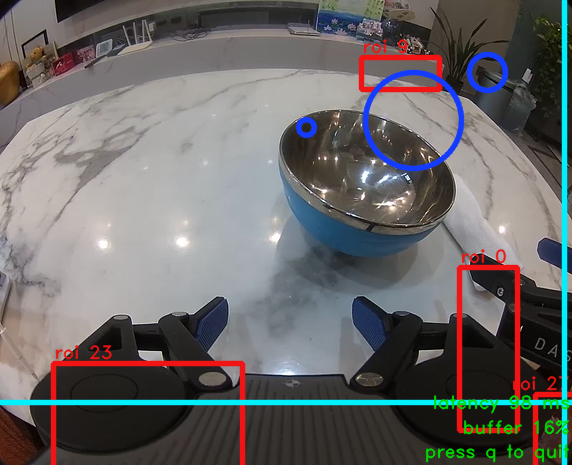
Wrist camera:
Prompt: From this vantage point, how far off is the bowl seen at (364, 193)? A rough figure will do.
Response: Approximately 0.20 m

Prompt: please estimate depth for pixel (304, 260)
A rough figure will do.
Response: Approximately 0.20 m

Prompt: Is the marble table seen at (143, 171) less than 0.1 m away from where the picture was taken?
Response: No

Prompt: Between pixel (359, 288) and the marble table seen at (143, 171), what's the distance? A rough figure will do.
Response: Approximately 0.24 m

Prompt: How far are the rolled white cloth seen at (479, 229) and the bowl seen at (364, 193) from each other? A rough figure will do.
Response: Approximately 0.12 m

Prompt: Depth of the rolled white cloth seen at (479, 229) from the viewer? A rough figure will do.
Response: Approximately 0.20 m

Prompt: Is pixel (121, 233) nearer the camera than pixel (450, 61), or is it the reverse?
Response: Pixel (121, 233)

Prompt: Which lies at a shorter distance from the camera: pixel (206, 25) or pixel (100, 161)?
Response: Pixel (100, 161)

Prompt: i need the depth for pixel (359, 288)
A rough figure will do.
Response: Approximately 0.19 m

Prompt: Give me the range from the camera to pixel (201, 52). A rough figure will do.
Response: Approximately 1.06 m

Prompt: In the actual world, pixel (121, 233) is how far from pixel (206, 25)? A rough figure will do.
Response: Approximately 1.59 m

